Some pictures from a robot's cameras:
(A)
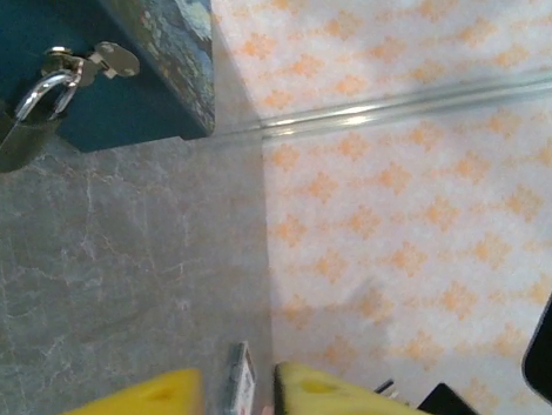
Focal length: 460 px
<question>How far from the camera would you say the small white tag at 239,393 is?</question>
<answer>455 mm.</answer>
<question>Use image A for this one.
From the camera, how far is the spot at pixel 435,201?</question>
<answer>782 mm.</answer>
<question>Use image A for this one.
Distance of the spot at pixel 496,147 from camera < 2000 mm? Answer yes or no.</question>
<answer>Yes.</answer>
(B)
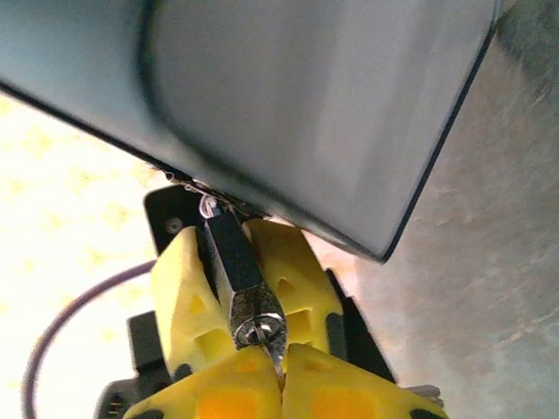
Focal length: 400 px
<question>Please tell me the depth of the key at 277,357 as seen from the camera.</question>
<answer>84 mm.</answer>
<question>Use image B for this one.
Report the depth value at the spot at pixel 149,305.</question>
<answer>716 mm.</answer>
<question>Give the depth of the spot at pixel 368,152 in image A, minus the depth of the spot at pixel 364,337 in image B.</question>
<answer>667 mm.</answer>
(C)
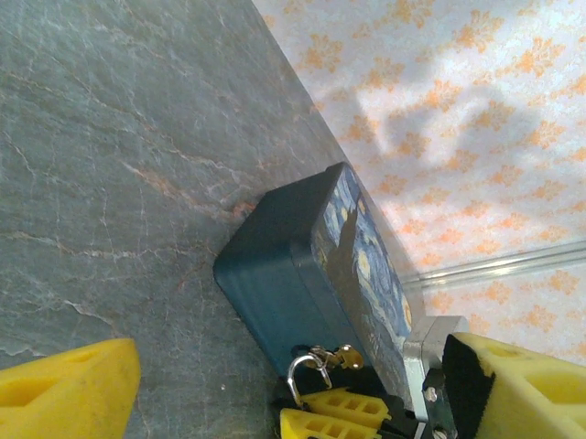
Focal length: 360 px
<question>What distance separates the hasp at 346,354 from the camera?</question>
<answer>226 mm.</answer>
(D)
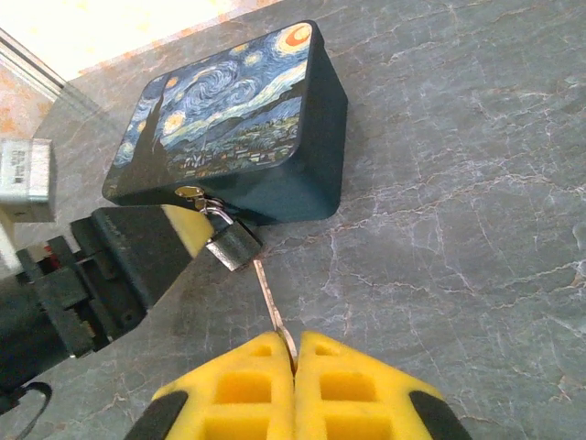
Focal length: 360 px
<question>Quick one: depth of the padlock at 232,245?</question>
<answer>263 mm.</answer>
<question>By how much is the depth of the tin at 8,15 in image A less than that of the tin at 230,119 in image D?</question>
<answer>98 mm.</answer>
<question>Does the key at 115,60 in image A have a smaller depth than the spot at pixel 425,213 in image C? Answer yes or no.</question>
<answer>Yes.</answer>
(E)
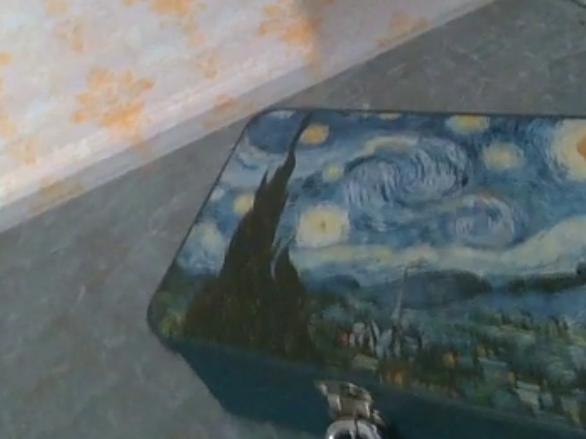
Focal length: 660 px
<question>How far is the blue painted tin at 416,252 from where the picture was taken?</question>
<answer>248 mm.</answer>
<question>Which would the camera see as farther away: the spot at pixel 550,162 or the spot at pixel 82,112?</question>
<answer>The spot at pixel 82,112.</answer>
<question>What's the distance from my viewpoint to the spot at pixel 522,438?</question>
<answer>212 mm.</answer>
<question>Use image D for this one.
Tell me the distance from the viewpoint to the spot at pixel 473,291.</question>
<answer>196 mm.</answer>
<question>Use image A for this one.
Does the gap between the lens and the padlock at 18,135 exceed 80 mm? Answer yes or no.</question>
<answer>Yes.</answer>
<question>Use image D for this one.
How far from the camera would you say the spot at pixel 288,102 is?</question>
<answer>222 mm.</answer>
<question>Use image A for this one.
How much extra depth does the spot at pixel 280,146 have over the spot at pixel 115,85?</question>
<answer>688 mm.</answer>
